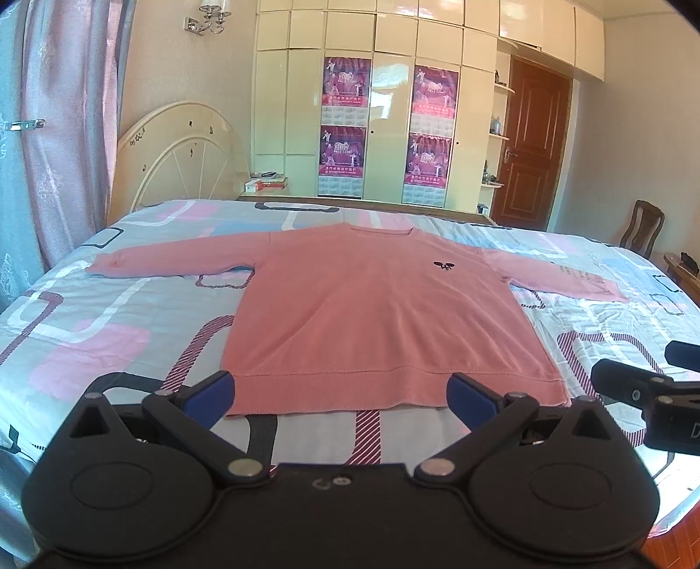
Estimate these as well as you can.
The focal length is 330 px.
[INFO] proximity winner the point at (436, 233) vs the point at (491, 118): The point at (436, 233).
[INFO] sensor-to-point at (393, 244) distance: 0.713 meters.
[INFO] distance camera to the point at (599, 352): 0.418 meters.
